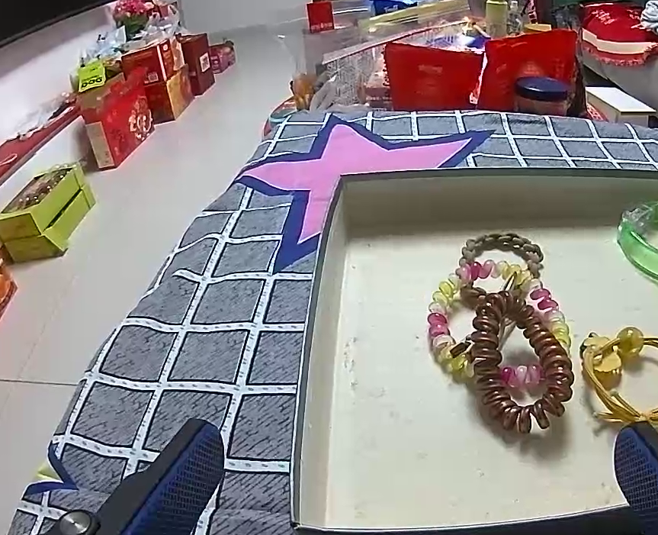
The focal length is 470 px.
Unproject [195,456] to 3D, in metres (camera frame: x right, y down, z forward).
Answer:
(-0.031, 0.041, 0.096)

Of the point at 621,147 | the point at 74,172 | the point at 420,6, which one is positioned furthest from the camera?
the point at 74,172

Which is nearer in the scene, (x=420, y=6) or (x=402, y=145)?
(x=402, y=145)

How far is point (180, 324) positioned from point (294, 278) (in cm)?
7.0

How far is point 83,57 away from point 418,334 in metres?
2.83

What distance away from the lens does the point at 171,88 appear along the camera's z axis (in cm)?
231.5

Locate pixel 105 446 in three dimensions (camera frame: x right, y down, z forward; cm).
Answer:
(-10.8, 8.0, 19.2)

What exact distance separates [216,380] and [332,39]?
0.80 metres

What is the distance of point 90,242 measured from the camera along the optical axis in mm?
1498

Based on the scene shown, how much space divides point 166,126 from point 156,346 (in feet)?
7.69

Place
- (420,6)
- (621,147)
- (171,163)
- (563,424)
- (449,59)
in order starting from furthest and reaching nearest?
(171,163) → (420,6) → (449,59) → (621,147) → (563,424)

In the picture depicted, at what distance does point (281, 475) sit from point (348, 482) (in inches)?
1.06

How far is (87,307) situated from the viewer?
1.22 meters

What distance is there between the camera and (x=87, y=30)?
2.27 meters

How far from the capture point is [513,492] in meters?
0.15

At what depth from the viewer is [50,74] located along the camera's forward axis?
2.01 m

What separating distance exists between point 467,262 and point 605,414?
0.11 meters

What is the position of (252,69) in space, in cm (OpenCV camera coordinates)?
(-56.9, -135.7, 303.4)

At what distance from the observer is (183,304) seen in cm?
26.4

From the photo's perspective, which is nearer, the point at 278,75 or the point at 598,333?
the point at 598,333

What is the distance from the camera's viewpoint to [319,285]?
214mm

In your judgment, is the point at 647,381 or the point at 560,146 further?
the point at 560,146

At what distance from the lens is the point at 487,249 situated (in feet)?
0.84
